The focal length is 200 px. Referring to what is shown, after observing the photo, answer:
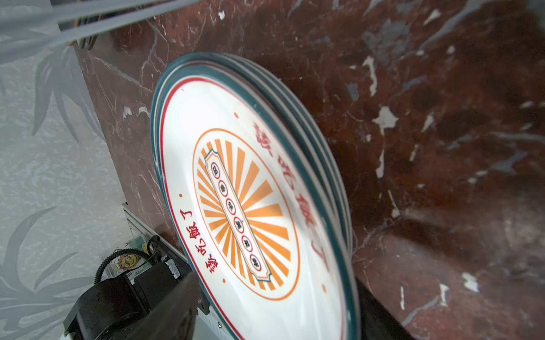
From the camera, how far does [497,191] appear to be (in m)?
0.082

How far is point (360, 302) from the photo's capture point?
7.5cm

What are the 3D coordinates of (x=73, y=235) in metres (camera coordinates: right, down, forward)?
(-0.510, 0.157, 0.503)

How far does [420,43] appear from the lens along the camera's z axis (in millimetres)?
83

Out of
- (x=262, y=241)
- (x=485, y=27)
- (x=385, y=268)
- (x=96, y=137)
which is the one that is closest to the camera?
(x=485, y=27)

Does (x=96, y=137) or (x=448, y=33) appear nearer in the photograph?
(x=448, y=33)

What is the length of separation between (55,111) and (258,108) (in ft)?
2.045

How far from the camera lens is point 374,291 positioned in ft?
0.433

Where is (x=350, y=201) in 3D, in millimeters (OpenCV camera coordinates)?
(47, 18, 123)

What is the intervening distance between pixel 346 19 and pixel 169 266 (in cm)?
41.9

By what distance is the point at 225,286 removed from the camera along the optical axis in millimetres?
197

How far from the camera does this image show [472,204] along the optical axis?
0.088 meters

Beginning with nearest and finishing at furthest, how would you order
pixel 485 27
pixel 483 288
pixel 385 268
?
pixel 485 27 < pixel 483 288 < pixel 385 268

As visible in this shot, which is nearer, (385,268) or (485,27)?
(485,27)

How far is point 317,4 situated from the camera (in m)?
0.101

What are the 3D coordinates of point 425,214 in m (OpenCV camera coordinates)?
(0.074, 0.020, 0.101)

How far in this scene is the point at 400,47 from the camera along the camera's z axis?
0.285 ft

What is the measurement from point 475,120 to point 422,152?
2.0cm

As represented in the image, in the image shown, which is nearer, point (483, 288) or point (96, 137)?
point (483, 288)

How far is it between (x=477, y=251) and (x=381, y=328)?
65 millimetres

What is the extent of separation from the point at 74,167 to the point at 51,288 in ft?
0.943

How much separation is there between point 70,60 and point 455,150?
700 mm

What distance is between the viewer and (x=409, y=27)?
0.083m
